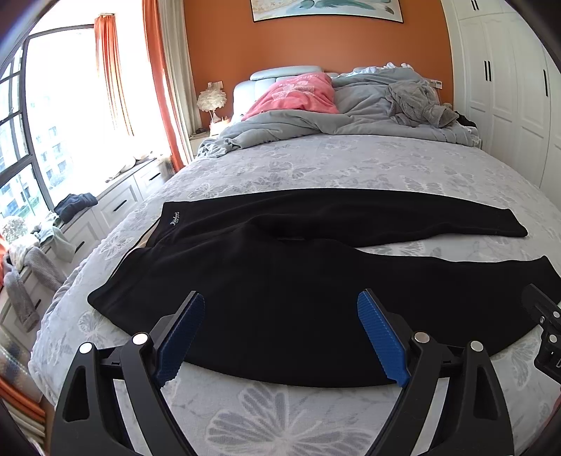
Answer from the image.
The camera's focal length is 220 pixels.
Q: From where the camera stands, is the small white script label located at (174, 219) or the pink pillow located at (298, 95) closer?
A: small white script label
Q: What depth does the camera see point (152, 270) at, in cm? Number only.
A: 31.7
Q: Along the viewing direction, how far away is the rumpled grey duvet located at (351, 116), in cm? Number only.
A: 107.2
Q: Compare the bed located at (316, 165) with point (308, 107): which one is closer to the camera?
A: bed located at (316, 165)
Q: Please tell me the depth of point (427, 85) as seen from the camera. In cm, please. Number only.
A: 120.4
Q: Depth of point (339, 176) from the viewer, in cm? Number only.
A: 56.6
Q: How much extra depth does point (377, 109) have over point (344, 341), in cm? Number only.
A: 93.9
